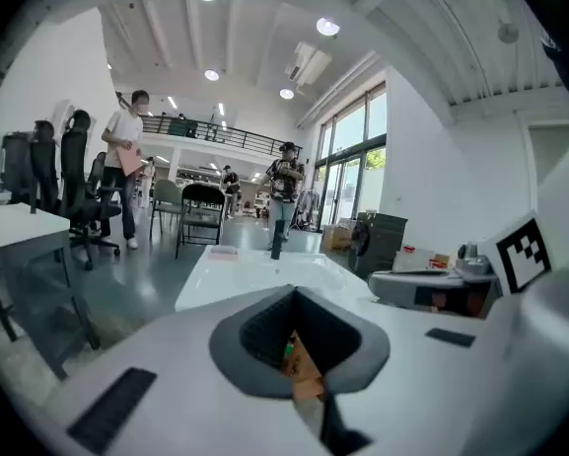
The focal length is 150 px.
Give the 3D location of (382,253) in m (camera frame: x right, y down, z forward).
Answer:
(1.202, 0.329, 1.630)

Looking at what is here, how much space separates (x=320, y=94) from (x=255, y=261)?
624.6 cm

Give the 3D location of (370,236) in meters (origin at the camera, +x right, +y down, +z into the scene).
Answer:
(1.022, 0.112, 1.623)

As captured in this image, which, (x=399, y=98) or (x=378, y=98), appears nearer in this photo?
(x=399, y=98)

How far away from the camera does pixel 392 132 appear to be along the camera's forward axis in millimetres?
2057

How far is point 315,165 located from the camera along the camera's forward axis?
524.9 centimetres

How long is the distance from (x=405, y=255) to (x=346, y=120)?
4540mm

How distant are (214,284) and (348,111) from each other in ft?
18.209

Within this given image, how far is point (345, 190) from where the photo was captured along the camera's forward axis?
379.2 cm

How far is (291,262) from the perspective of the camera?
650 millimetres

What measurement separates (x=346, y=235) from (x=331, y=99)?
180.05 inches

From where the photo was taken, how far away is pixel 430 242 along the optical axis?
1.541 m

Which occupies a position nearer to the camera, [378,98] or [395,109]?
[395,109]

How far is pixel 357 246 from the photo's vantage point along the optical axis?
6.222 ft

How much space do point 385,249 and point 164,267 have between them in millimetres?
2356

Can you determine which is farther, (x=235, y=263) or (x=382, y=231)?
(x=382, y=231)

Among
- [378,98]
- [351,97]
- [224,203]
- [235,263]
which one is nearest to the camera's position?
[235,263]

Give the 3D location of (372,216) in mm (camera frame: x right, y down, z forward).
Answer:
(1055, -127, 1621)

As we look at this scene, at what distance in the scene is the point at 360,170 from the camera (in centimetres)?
323.2

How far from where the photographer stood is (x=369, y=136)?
2.990 metres

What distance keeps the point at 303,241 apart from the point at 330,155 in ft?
10.218

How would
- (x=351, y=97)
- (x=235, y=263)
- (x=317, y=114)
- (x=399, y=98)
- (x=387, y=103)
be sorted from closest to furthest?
(x=235, y=263) < (x=399, y=98) < (x=387, y=103) < (x=351, y=97) < (x=317, y=114)

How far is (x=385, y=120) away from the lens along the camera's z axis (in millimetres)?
2522
